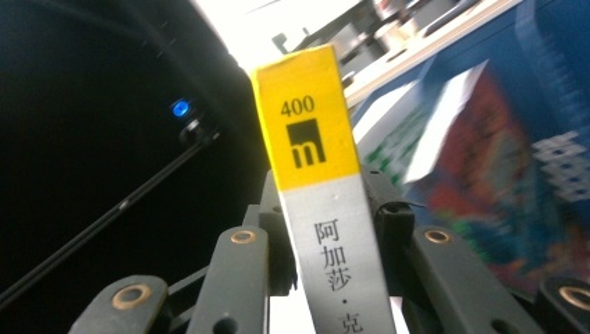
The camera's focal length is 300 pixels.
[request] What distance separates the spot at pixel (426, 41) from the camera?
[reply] about 1.40 metres
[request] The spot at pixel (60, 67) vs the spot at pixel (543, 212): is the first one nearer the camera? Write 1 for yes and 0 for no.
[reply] 0
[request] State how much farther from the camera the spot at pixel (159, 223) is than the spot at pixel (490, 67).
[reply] about 1.05 metres
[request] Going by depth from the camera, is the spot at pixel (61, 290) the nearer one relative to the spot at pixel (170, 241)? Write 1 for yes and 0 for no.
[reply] 1
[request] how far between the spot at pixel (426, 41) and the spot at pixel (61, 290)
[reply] about 1.81 metres
